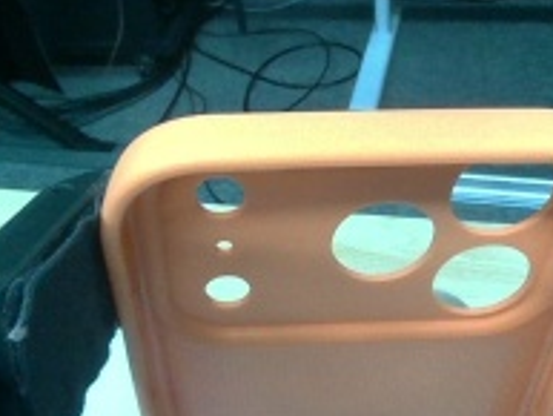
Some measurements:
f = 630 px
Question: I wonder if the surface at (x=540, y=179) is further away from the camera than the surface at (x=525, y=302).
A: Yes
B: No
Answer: A: Yes

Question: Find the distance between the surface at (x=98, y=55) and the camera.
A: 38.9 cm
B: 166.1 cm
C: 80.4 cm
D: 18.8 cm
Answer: B: 166.1 cm

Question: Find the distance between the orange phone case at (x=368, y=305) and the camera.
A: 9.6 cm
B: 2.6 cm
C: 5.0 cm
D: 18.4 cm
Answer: A: 9.6 cm

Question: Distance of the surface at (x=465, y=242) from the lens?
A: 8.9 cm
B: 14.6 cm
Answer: A: 8.9 cm

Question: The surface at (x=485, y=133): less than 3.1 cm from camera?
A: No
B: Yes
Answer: A: No

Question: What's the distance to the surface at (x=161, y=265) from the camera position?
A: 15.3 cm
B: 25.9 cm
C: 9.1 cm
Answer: C: 9.1 cm

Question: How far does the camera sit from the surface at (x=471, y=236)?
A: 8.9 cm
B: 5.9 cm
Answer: A: 8.9 cm

